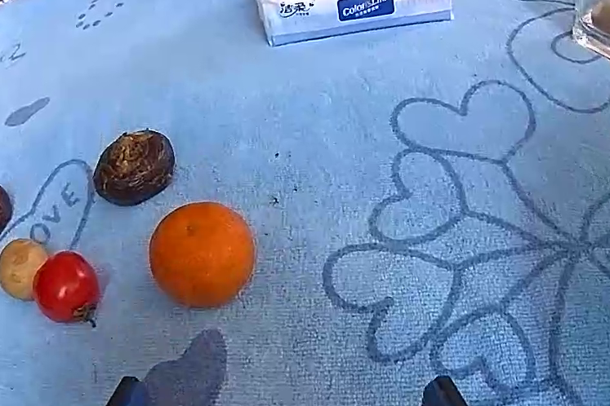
[request] From the camera's view, a person staring at the tomato located at (67,293) hears 'look at the orange located at (203,244)'. Which way do they turn, right or left?
[reply] right
[request] To push the orange located at (203,244) away from the tomato located at (67,293), should I put my hand on the left or right side of the orange located at (203,244), as seen from the camera?
[reply] left
